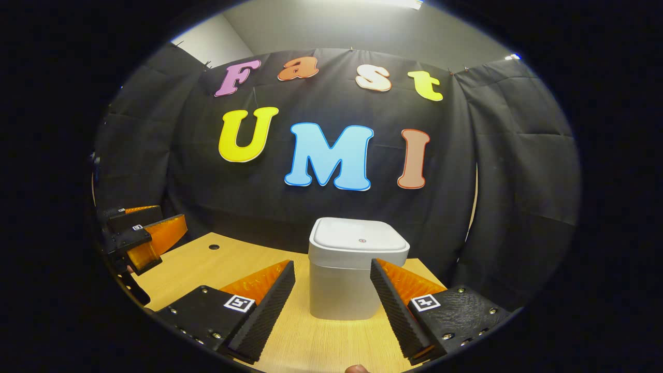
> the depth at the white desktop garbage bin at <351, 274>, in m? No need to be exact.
0.28 metres
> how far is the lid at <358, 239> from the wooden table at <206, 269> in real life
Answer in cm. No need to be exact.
55 centimetres
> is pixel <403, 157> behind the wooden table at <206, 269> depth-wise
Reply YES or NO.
YES
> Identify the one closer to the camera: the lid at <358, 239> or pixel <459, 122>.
The lid at <358, 239>
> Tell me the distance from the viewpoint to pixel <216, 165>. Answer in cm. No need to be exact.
64 centimetres
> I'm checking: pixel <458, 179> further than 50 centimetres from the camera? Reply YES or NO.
YES
